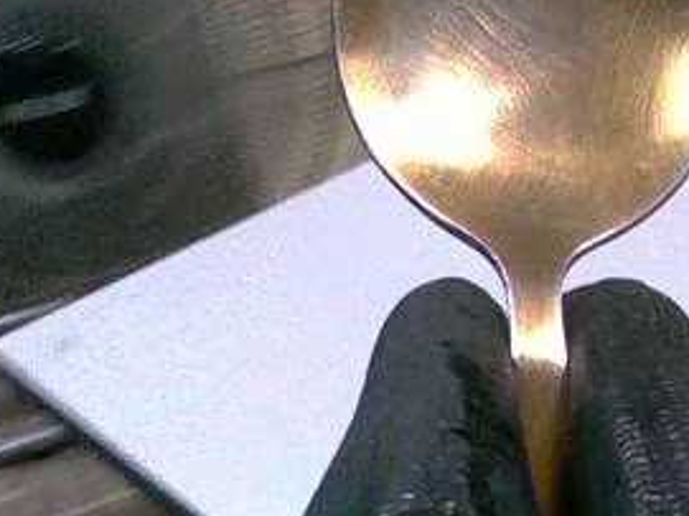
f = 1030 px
Query: I want the one farther from the camera, the upright spoon at pixel (532, 3) or the point at (19, 491).
Result: the point at (19, 491)
Query: Estimate the real-world distance between the point at (436, 21) and the upright spoon at pixel (532, 3). Round it.
Result: approximately 1 cm
Query: Could you estimate how far the point at (552, 237) is from the camera? Round it.
Result: approximately 11 cm
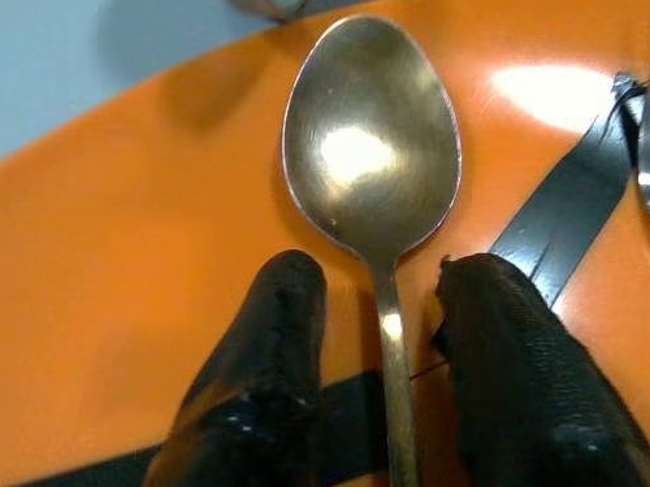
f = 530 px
Query: I want the one farther from the camera, the point at (385, 152) or the point at (456, 353).
Result: the point at (385, 152)
Query: Estimate the real-world distance between the point at (245, 96) and the point at (385, 152). Round it.
Result: approximately 4 cm
Query: Could you estimate how far the spoon at pixel (371, 144) is from the camera? Round it.
Result: approximately 12 cm
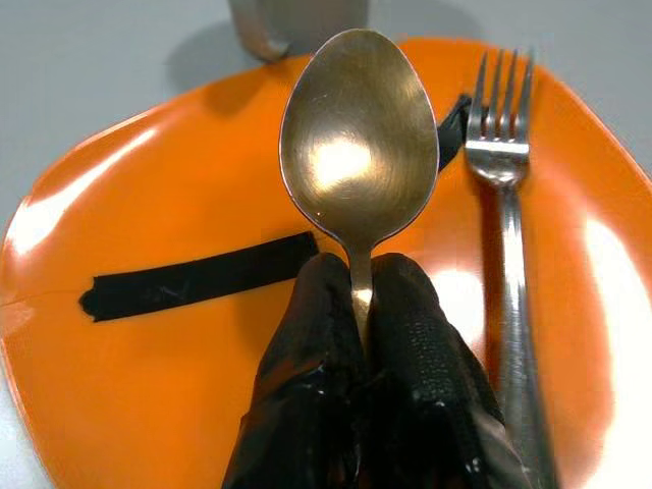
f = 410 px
Query: I want the one farther from the camera, the gold spoon at pixel (359, 133) or the silver fork at pixel (501, 173).
Result: the silver fork
Query: Estimate the real-world distance between the silver fork at pixel (501, 173) and the point at (108, 429). Round it.
Result: approximately 15 cm
Query: Could you estimate how far the point at (54, 175) is from the camera? Round it.
Result: approximately 16 cm
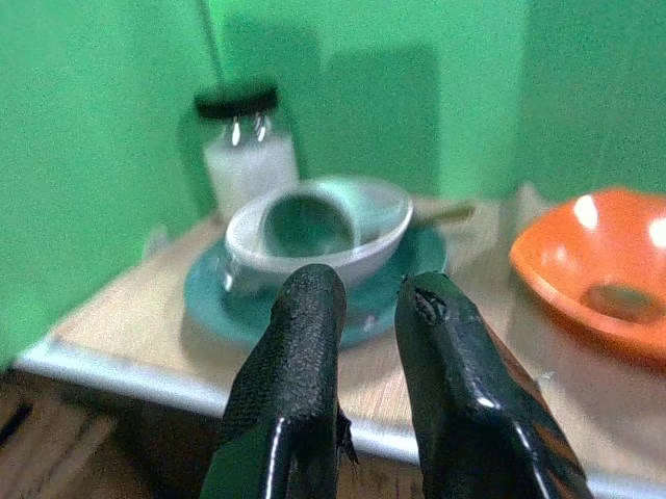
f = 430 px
Query: I want the one farther from the camera, the point at (602, 349) or the point at (472, 142).
Result: the point at (472, 142)
Query: Estimate the real-world distance between the teal cup at pixel (303, 224) and the point at (142, 72). Round it.
Result: approximately 25 cm
Query: Could you estimate how far the teal cup at pixel (303, 224) is from the camera? Round it.
Result: approximately 35 cm
